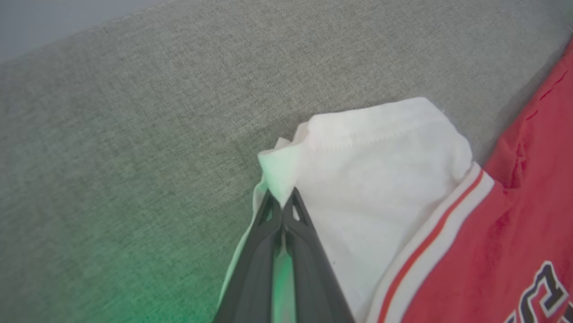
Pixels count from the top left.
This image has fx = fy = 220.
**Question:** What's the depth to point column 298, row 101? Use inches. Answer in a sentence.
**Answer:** The camera sees point column 298, row 101 at a depth of 4 inches.

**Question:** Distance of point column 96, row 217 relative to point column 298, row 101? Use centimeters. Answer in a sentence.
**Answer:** As the crow flies, point column 298, row 101 to point column 96, row 217 is 10 centimeters.

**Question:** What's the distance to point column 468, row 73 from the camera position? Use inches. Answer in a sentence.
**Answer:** The distance from the camera to point column 468, row 73 is 6 inches.

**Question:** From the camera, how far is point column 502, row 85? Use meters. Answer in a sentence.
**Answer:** From the lens, point column 502, row 85 is about 0.15 meters away.

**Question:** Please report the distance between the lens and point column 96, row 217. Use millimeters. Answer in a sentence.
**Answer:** Point column 96, row 217 sits 84 millimeters from the camera.

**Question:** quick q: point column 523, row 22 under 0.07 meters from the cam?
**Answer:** no

